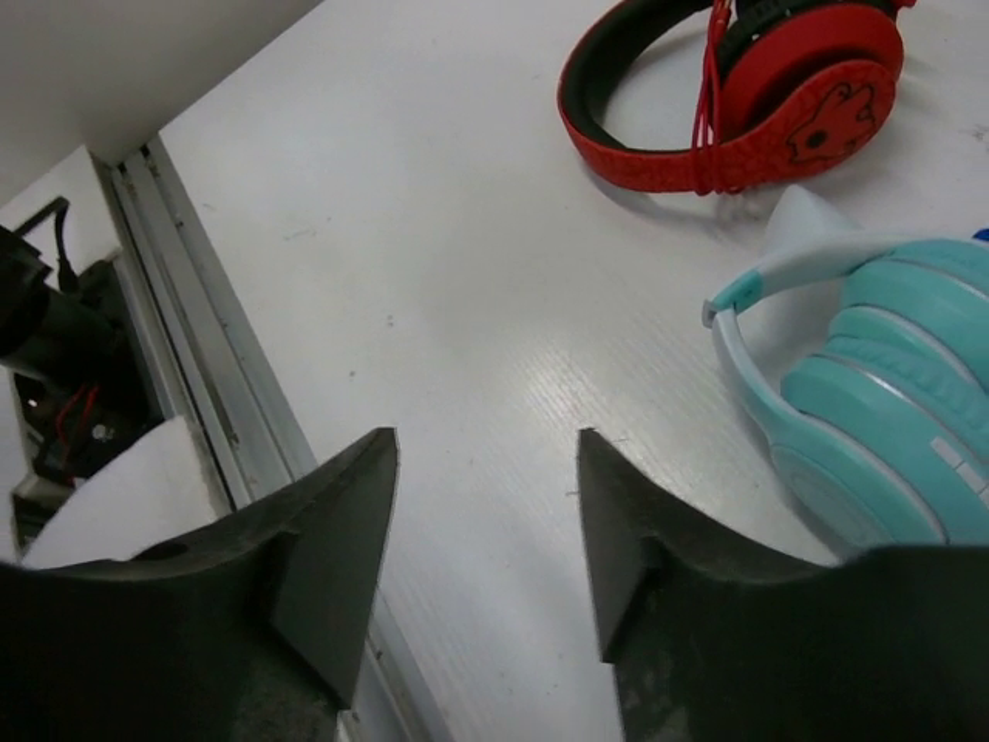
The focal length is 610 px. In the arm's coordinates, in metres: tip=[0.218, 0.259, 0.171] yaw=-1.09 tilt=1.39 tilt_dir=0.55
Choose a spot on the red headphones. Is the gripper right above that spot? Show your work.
Red headphones: at (798, 88)
Where the gripper would land: (610, 565)
Error right in the picture ≈ 0.115 m
Error up in the picture ≈ 0.184 m
Picture right, in the arm's axes = (cos(yaw), sin(yaw)) = (cos(-1.09), sin(-1.09)) = (0.462, -0.887)
Picture up, in the arm's axes = (-sin(yaw), cos(yaw)) = (0.887, 0.462)
Move = error right * picture right + error up * picture up = 0.115 * (0.462, -0.887) + 0.184 * (0.887, 0.462) = (0.216, -0.017) m
New position = tip + move = (0.218, 0.259) + (0.216, -0.017) = (0.434, 0.242) m
Length of the move = sqrt(0.216^2 + (-0.017)^2) = 0.217 m
Lined up (within 0.02 m)? 0.217 >= 0.02, so no
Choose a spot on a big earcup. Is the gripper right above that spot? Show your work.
Big earcup: at (924, 289)
Where the gripper would land: (610, 565)
Error right in the picture ≈ 0.134 m
Error up in the picture ≈ 0.072 m
Picture right, in the arm's axes = (cos(yaw), sin(yaw)) = (cos(-1.09), sin(-1.09)) = (0.462, -0.887)
Picture up, in the arm's axes = (-sin(yaw), cos(yaw)) = (0.887, 0.462)
Move = error right * picture right + error up * picture up = 0.134 * (0.462, -0.887) + 0.072 * (0.887, 0.462) = (0.126, -0.086) m
New position = tip + move = (0.218, 0.259) + (0.126, -0.086) = (0.344, 0.173) m
Length of the move = sqrt(0.126^2 + (-0.086)^2) = 0.153 m
Lined up (within 0.02 m)? 0.153 >= 0.02, so no
